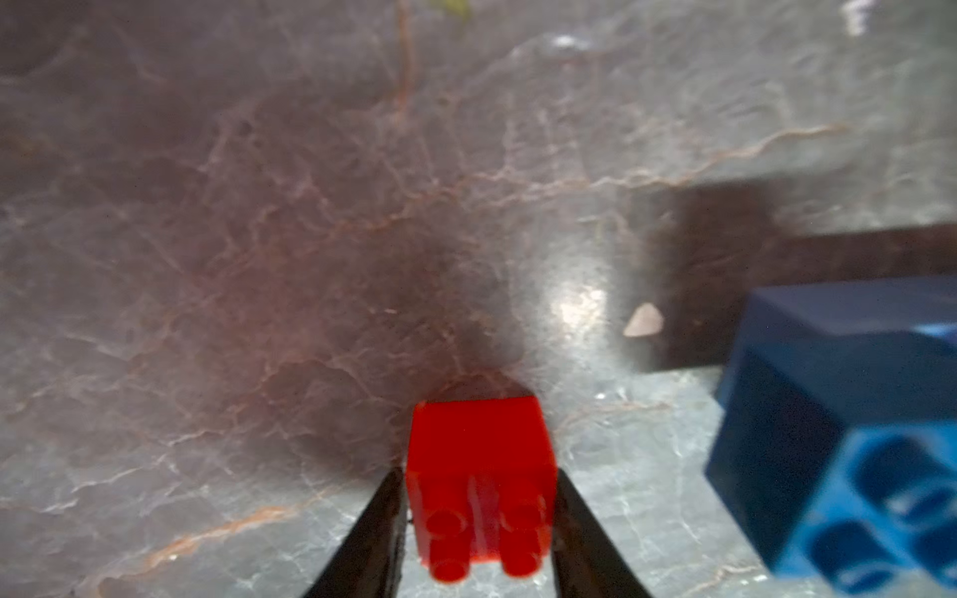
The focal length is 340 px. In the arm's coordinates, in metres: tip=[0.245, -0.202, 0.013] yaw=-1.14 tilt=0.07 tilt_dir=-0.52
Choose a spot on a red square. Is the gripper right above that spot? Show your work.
Red square: at (480, 470)
Spot straight below the gripper: (475, 488)
Error right in the picture: about 0.001 m
Error up in the picture: about 0.025 m
Picture right, in the arm's axes = (cos(yaw), sin(yaw)) = (cos(-1.14), sin(-1.14)) = (0.418, -0.909)
Picture up, in the arm's axes = (-sin(yaw), cos(yaw)) = (0.909, 0.418)
Move = error right * picture right + error up * picture up = 0.001 * (0.418, -0.909) + 0.025 * (0.909, 0.418) = (0.023, 0.010) m
New position = tip + move = (0.245, -0.202) + (0.023, 0.010) = (0.268, -0.192) m
Length of the move = sqrt(0.023^2 + 0.010^2) = 0.025 m
Lined up (within 0.02 m)? 0.025 >= 0.02, so no
